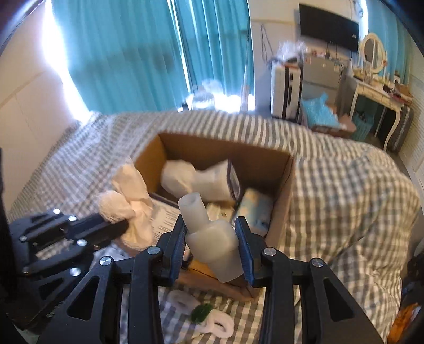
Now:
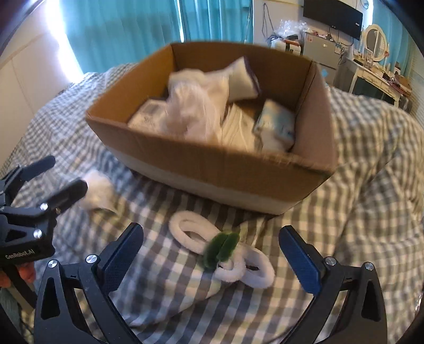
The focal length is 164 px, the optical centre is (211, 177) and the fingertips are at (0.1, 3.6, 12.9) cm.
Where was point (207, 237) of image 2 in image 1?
[192, 307]
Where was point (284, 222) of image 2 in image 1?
[246, 305]
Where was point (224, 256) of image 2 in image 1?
[200, 319]
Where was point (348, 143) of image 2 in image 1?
[321, 224]
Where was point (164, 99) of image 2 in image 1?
[158, 196]
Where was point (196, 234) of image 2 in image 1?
[184, 304]
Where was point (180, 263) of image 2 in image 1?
[176, 318]
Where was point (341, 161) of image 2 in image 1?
[312, 240]
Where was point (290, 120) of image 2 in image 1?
[267, 208]
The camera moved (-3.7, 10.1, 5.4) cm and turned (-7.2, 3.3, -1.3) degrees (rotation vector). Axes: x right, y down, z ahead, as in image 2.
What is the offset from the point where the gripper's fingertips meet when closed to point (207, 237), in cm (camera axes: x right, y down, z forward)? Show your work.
Same point in image 1: (192, 307)
Lens distortion: too large to triangulate
Estimated depth ~ 13.5 cm
Right of the camera ~ -0.3 cm
Down from the camera ~ 5.1 cm
From the fingertips = (right, down, depth) - fingertips = (-0.3, 5.1, 13.5) - (0.1, 3.6, 12.9) = (-0.4, 1.5, 0.6) cm
Would closing now pinch that exact spot? maybe
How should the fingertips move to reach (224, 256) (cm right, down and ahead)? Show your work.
Same point in image 1: (200, 319)
Lens distortion: too large to triangulate
Estimated depth ~ 12.0 cm
Right of the camera ~ 1.0 cm
Down from the camera ~ 6.3 cm
From the fingertips = (right, down, depth) - fingertips = (1.0, 6.3, 12.0) - (0.1, 3.6, 12.9) = (0.9, 2.7, -0.9) cm
Would closing now pinch that exact spot? no
